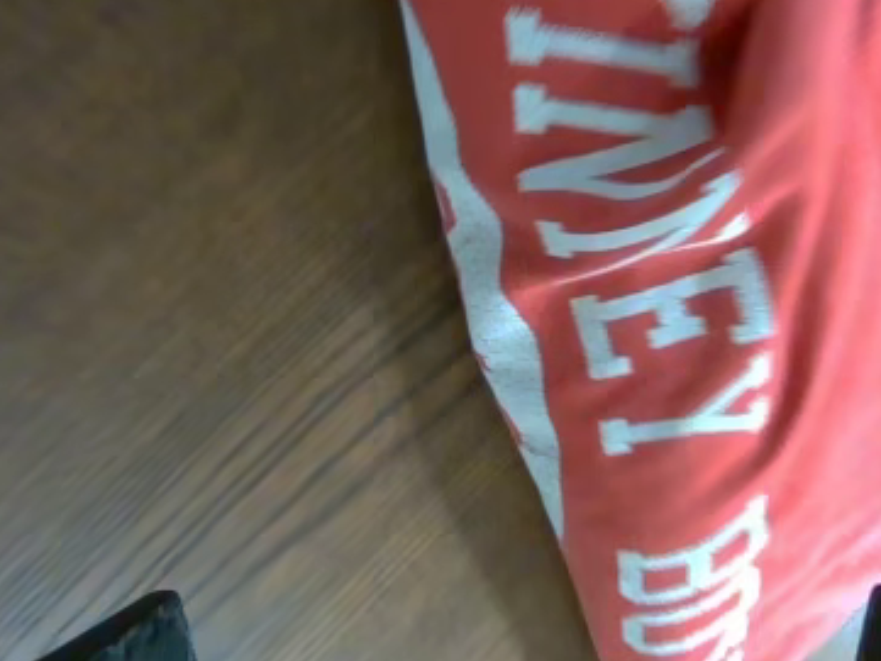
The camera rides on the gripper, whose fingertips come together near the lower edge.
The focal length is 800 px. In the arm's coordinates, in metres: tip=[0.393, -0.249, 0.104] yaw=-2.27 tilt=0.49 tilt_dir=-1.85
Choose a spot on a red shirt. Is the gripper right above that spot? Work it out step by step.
Red shirt: pixel (809, 335)
Going straight down, the gripper lands at: (330, 381)
Error right in the image ≈ 0.105 m
Error up in the image ≈ 0.011 m
Image right, in the arm's axes = (cos(yaw), sin(yaw)) = (cos(-2.27), sin(-2.27)) = (-0.644, -0.765)
Image up, in the arm's axes = (-sin(yaw), cos(yaw)) = (0.765, -0.644)
Move = error right × image right + error up × image up = 0.105 × (-0.644, -0.765) + 0.011 × (0.765, -0.644) = (-0.059, -0.087) m
Target = tip + move = (0.393, -0.249) + (-0.059, -0.087) = (0.334, -0.336) m
Length of the move = √((-0.059)² + (-0.087)²) = 0.105 m
Lined up (within 0.02 m)? 0.105 ≥ 0.02, so no
